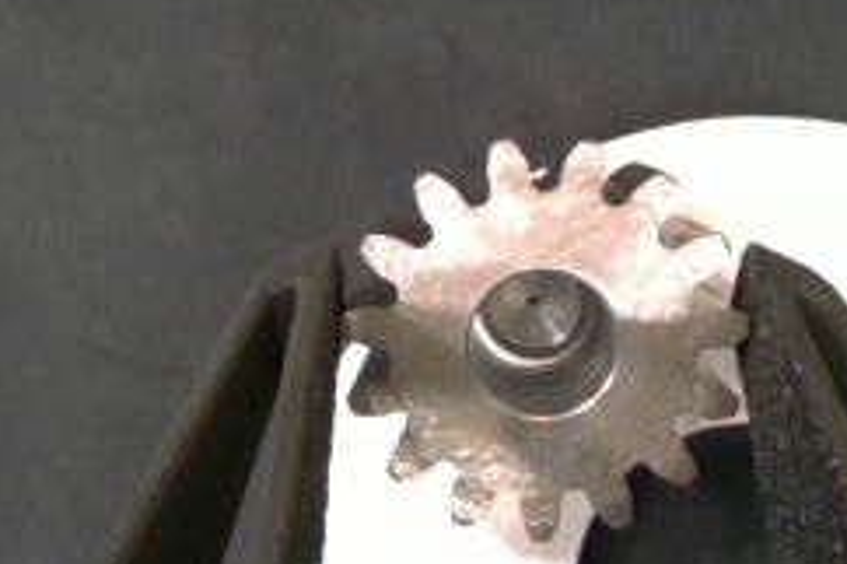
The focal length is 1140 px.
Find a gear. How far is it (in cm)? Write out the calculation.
Location: (547, 331)
Endpoints: (539, 537), (553, 184)
Span in pixels = sqrt((553 - 539)**2 + (537 - 184)**2) = 353 px
Actual span ~ 3.8 cm
Distance = focal length * actual span / span in pixels = 1140 * 3.8 / 353 = 12.3 cm
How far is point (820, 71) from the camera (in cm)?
16.6
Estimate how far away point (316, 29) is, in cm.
17.3
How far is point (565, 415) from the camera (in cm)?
11.7
